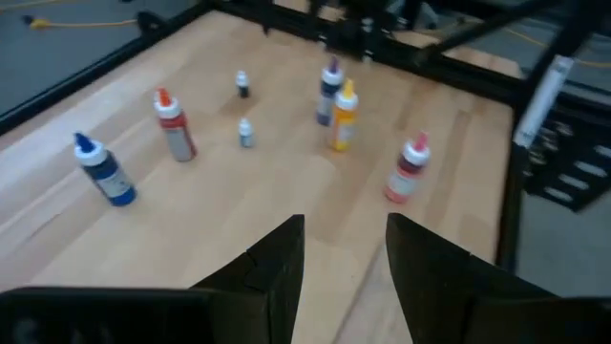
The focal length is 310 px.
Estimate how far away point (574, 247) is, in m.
1.29
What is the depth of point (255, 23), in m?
0.73
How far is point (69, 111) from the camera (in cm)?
50.7
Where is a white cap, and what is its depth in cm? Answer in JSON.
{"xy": [241, 77], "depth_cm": 53.1}
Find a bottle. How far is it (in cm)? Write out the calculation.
Pixel: (100, 166)
Edge pixels: (91, 177), (114, 159)
Size in the image = √((114 − 91)² + (177 − 159)²) = 29 px
True size ≈ 3.2 cm
Distance = focal length × true size ÷ size in the image = 310 × 3.2 ÷ 29 = 34.2 cm
